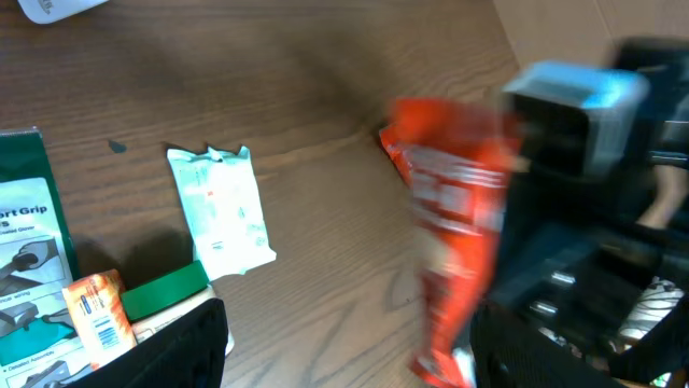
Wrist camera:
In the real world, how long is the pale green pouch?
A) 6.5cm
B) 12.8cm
B

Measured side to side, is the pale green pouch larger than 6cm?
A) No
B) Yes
B

